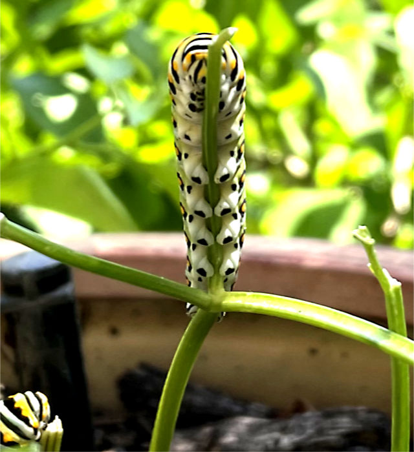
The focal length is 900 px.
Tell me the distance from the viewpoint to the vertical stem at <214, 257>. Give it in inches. approx. 5.6 inches
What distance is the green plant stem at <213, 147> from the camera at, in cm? approx. 13.4 centimetres
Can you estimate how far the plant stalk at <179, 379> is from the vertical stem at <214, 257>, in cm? approx. 2.1 centimetres
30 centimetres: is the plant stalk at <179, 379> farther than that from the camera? no
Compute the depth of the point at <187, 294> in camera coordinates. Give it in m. approx. 0.136 metres
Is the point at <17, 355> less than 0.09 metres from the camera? no
